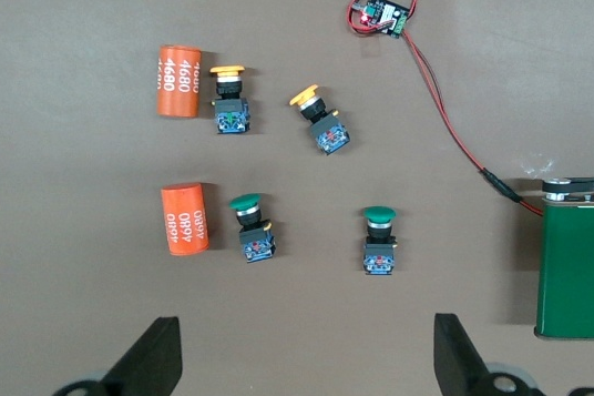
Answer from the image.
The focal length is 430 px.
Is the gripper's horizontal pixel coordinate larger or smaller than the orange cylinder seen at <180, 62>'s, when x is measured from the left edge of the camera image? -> larger
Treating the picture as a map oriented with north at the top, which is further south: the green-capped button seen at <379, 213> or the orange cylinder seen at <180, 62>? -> the green-capped button
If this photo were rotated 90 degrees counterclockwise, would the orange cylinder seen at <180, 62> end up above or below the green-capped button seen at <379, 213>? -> below
